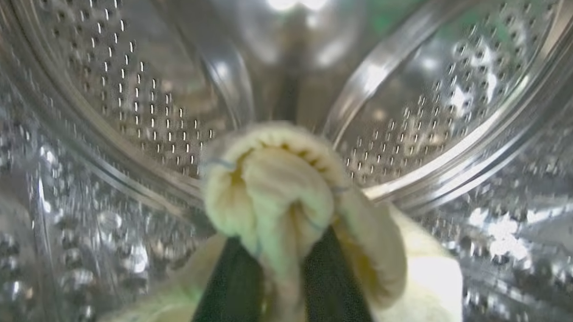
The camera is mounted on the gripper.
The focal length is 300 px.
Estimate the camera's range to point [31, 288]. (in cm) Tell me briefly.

Point [31, 288] has a depth from the camera of 17.2 centimetres.

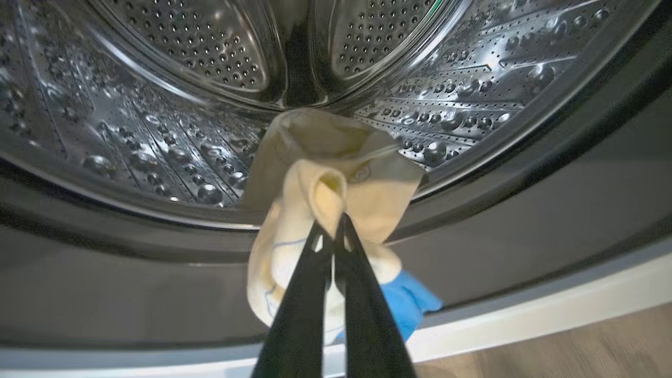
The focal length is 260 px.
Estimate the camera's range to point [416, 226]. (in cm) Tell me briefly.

Point [416, 226] has a depth from the camera of 14.8 centimetres.

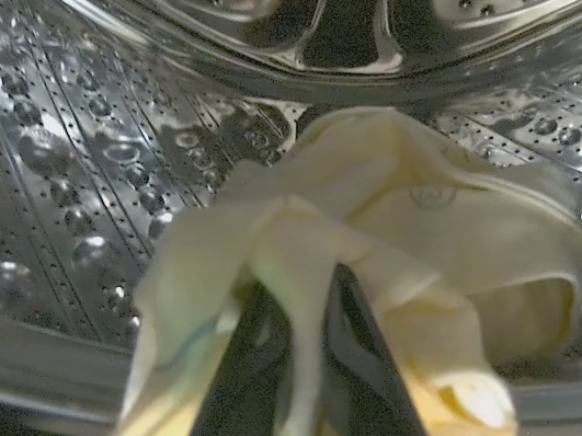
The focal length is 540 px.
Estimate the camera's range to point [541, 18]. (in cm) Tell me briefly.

Point [541, 18] has a depth from the camera of 29.1 centimetres.

